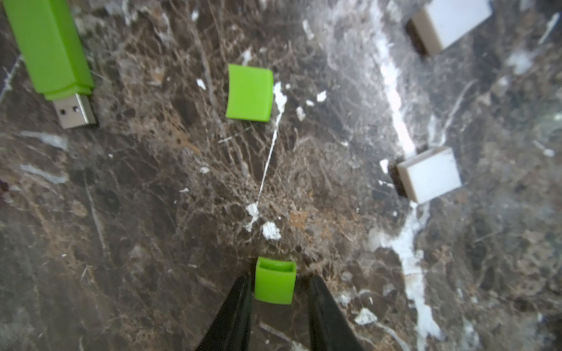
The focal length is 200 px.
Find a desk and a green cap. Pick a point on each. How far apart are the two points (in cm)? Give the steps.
Desk: at (152, 197), depth ≈ 9.5 cm
Green cap: at (274, 285), depth ≈ 9.0 cm
Difference across the image ≈ 7.0 cm
Depth difference = 9.5 - 9.0 = 0.5 cm
Straight-line distance = √(difference across the image² + depth difference²) = √(7.0² + 0.5²) = 7.0 cm
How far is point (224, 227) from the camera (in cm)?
9.5
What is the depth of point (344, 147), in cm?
8.5
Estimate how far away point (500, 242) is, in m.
0.088
